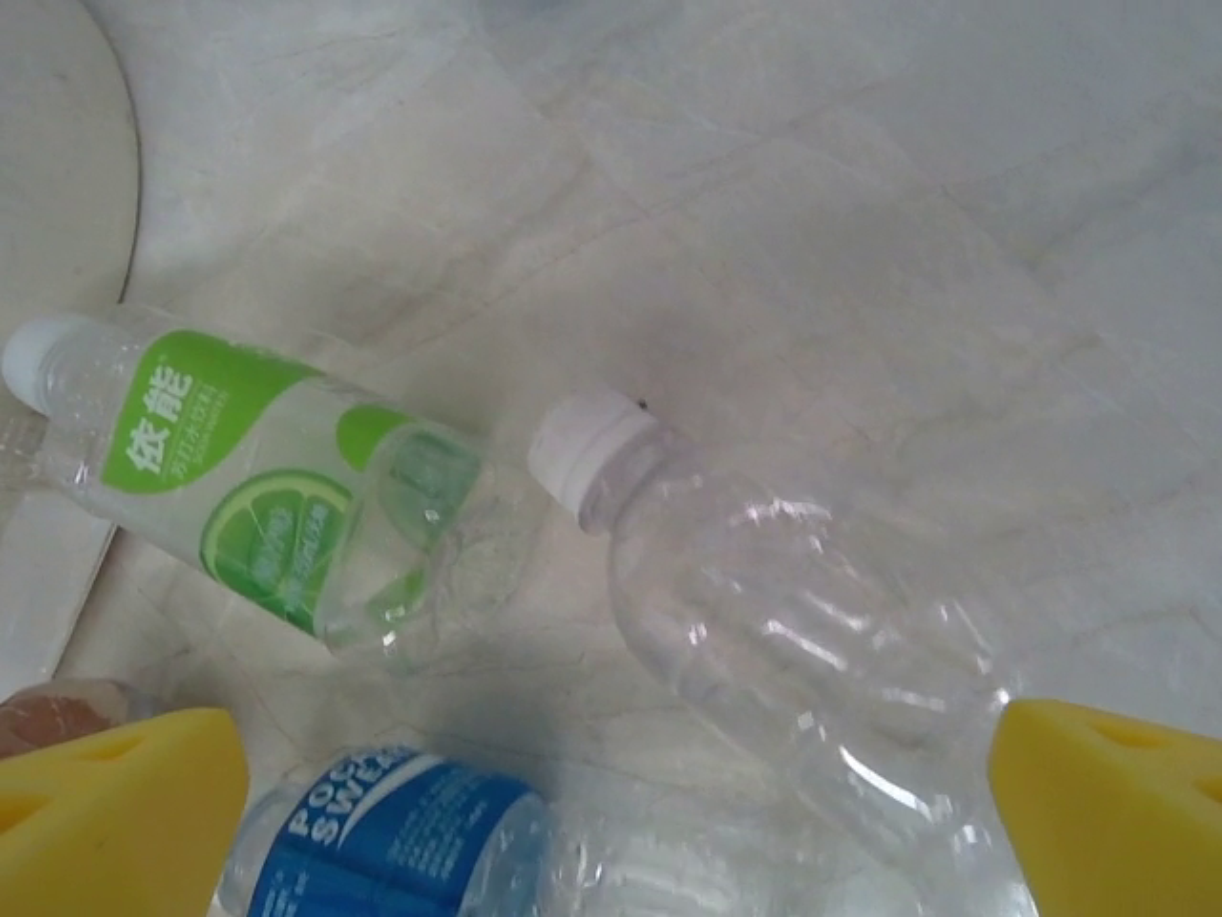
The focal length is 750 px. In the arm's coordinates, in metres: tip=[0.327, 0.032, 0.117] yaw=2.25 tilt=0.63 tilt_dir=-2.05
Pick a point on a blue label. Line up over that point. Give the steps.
Blue label: pixel (388, 831)
Going straight down, the gripper lands at: (726, 640)
Gap right in the picture ~ -0.067 m
Gap up in the picture ~ -0.037 m
Picture right, in the arm's axes = (cos(yaw), sin(yaw)) = (cos(2.25), sin(2.25)) = (-0.628, 0.778)
Picture up, in the arm's axes = (-sin(yaw), cos(yaw)) = (-0.778, -0.628)
Move = gap right * picture right + gap up * picture up = -0.067 * (-0.628, 0.778) + (-0.037) * (-0.778, -0.628) = (0.071, -0.029) m
New position = tip + move = (0.327, 0.032) + (0.071, -0.029) = (0.398, 0.003) m
Length of the move = sqrt(0.071**2 + (-0.029)**2) = 0.077 m
Already lined up (within 0.02 m)? 0.077 >= 0.02, so no
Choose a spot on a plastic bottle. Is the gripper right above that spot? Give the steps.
Plastic bottle: pixel (340, 511)
Going straight down, the gripper lands at: (726, 640)
Gap right in the picture ~ -0.076 m
Gap up in the picture ~ 0.032 m
Picture right, in the arm's axes = (cos(yaw), sin(yaw)) = (cos(2.25), sin(2.25)) = (-0.628, 0.778)
Picture up, in the arm's axes = (-sin(yaw), cos(yaw)) = (-0.778, -0.628)
Move = gap right * picture right + gap up * picture up = -0.076 * (-0.628, 0.778) + 0.032 * (-0.778, -0.628) = (0.023, -0.079) m
New position = tip + move = (0.327, 0.032) + (0.023, -0.079) = (0.350, -0.047) m
Length of the move = sqrt(0.023**2 + (-0.079)**2) = 0.082 m
Lined up (within 0.02 m)? 0.082 >= 0.02, so no
